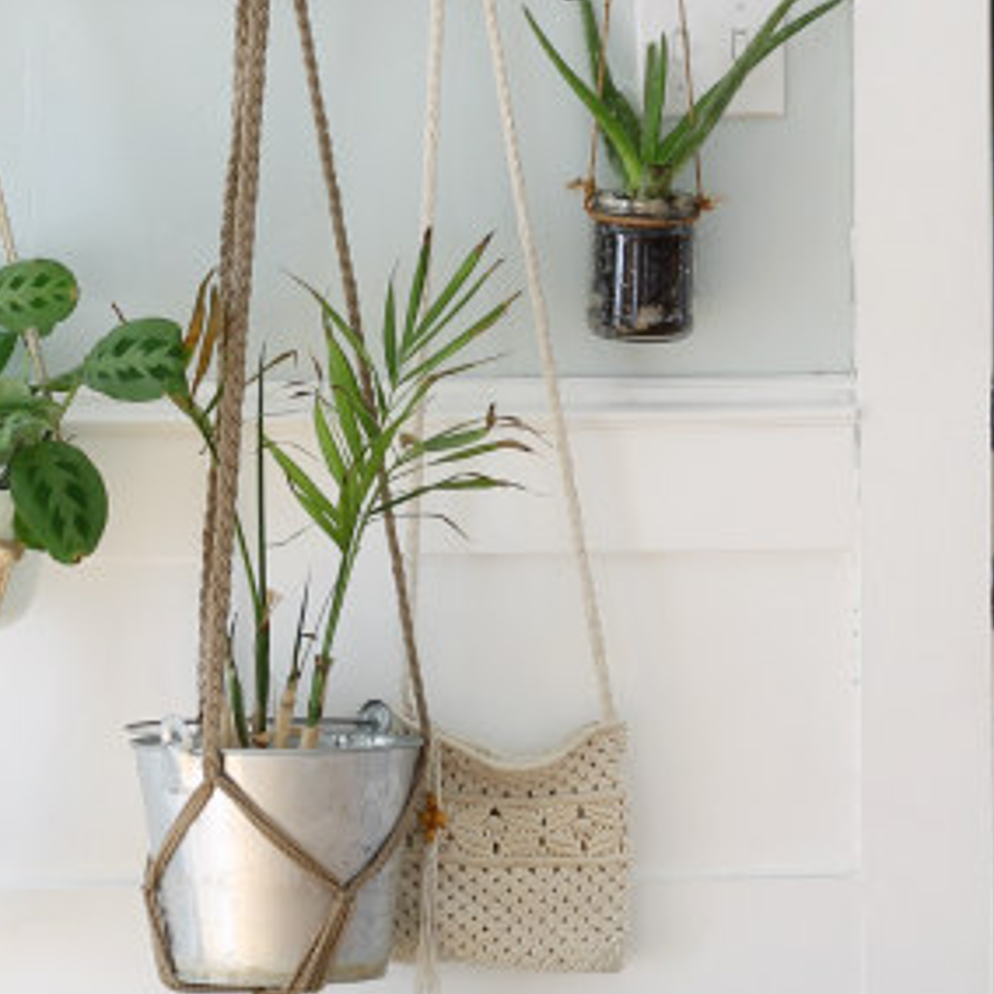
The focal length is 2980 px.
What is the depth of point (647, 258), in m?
2.406
